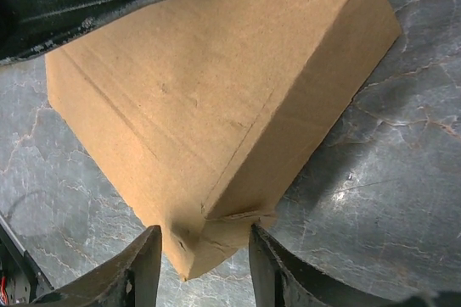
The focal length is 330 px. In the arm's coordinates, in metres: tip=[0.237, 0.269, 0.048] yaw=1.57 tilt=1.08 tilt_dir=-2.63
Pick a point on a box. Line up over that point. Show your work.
Box: at (199, 99)
Spot straight below the gripper: (204, 234)
Error right in the picture ≈ 0.014 m
Error up in the picture ≈ 0.054 m
Picture right, in the arm's axes = (cos(yaw), sin(yaw)) = (cos(1.57), sin(1.57)) = (0.001, 1.000)
Picture up, in the arm's axes = (-sin(yaw), cos(yaw)) = (-1.000, 0.001)
Move = error right × picture right + error up × picture up = 0.014 × (0.001, 1.000) + 0.054 × (-1.000, 0.001) = (-0.054, 0.014) m
Goal = tip + move = (0.237, 0.269) + (-0.054, 0.014) = (0.183, 0.283) m
Length of the move = √((-0.054)² + 0.014²) = 0.056 m
Lined up to begin with (within 0.02 m)? 0.056 ≥ 0.02, so no
